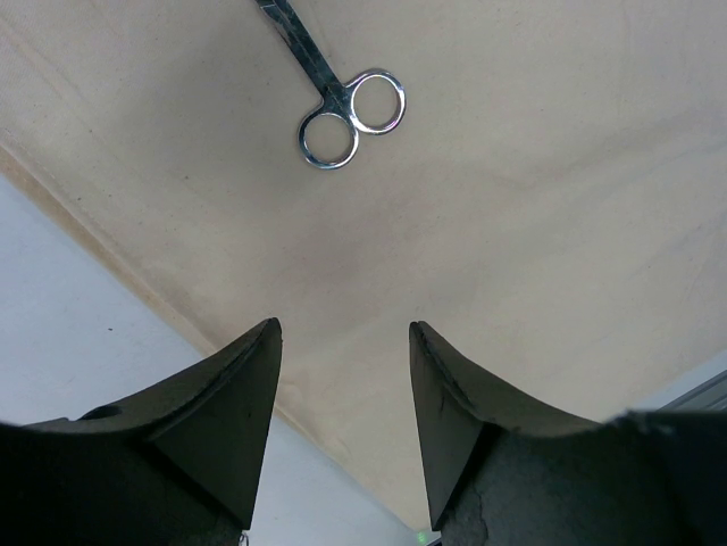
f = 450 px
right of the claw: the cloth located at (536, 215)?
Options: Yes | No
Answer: Yes
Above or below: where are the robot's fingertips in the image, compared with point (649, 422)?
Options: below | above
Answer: above
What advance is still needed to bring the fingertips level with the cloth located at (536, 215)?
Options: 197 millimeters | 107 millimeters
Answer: 107 millimeters
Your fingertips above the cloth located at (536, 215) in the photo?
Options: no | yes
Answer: no
